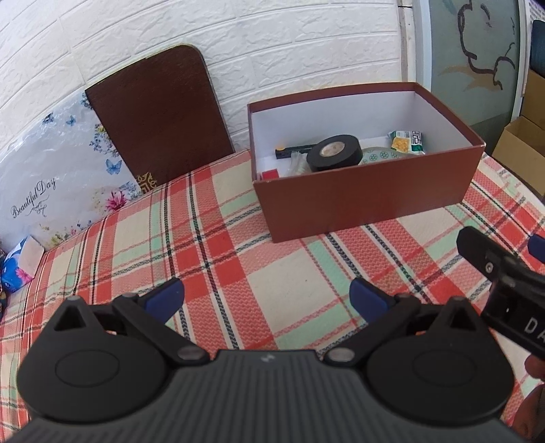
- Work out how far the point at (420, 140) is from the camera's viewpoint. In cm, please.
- Roughly 34.0 centimeters from the viewpoint.
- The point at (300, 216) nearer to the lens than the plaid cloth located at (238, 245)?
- Yes.
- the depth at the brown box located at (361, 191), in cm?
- Maybe 25.5 centimeters.
